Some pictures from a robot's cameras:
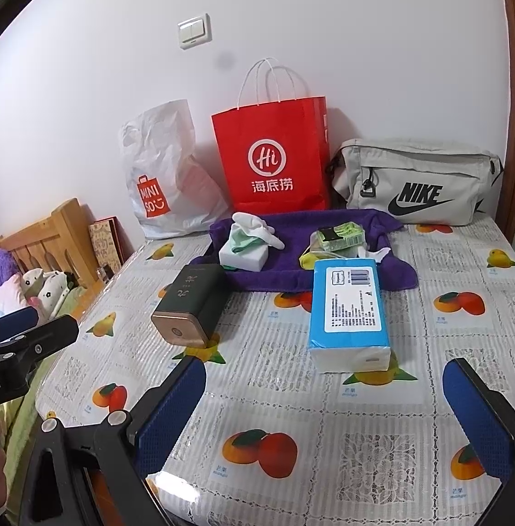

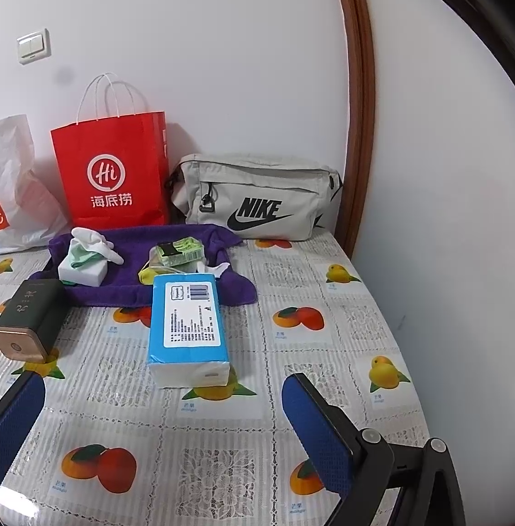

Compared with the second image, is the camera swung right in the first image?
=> No.
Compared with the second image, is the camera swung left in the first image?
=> Yes.
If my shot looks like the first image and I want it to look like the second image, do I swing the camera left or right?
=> Right.
